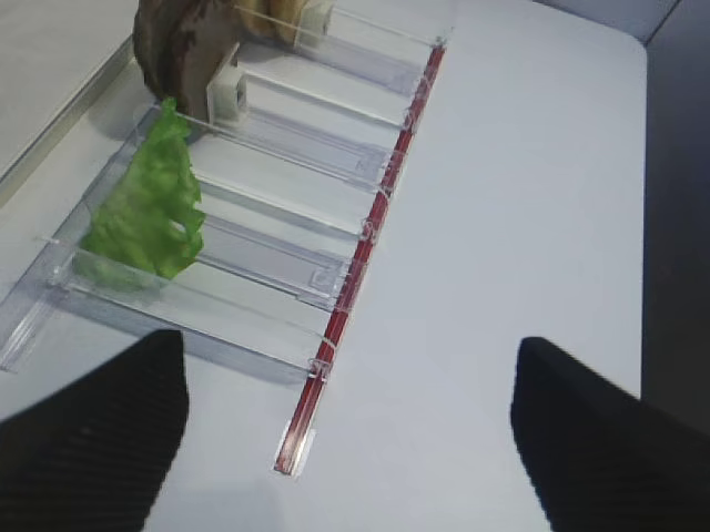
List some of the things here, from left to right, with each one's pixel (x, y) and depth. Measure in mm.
green lettuce leaf: [151, 223], 301 mm
brown food slice: [154, 20], 331 mm
brown food slice: [205, 38], 351 mm
clear acrylic rack: [298, 182], 402 mm

